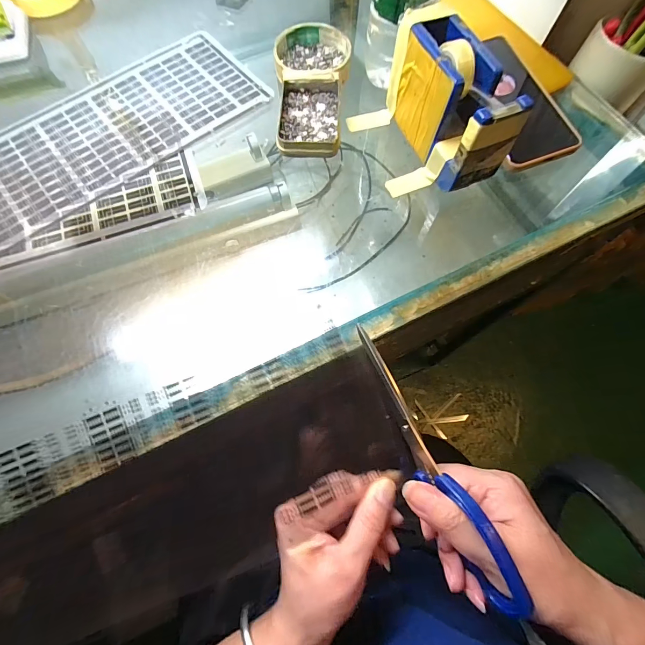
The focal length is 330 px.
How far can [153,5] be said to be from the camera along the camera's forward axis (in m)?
0.53

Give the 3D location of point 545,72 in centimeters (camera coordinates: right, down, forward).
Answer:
(25.1, -28.1, 37.4)

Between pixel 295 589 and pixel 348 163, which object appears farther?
pixel 348 163

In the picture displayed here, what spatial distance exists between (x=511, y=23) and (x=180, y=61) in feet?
1.28

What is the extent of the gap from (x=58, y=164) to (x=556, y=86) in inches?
20.98

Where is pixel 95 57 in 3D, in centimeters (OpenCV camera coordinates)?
(-36.8, -42.9, 53.8)

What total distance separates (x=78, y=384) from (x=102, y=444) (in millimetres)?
260

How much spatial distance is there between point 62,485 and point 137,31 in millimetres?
674

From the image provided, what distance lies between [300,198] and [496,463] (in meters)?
0.92

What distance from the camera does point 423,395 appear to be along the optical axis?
3.309ft

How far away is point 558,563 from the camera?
18.5cm

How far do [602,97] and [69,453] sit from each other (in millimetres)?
596

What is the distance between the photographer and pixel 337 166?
20.84 inches

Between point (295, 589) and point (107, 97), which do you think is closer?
point (295, 589)

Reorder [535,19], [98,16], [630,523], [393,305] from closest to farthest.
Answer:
[393,305], [630,523], [535,19], [98,16]

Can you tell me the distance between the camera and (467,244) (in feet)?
1.62

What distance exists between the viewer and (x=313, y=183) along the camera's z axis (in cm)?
53.1

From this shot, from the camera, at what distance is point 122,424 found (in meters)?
0.23

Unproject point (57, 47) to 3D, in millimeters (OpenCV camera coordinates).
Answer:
(-402, -418, 505)

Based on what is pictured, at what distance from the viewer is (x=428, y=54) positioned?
26.5 cm

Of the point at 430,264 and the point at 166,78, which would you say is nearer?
the point at 166,78

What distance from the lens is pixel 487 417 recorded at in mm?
1010

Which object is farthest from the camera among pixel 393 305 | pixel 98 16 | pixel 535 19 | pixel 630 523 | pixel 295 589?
pixel 98 16
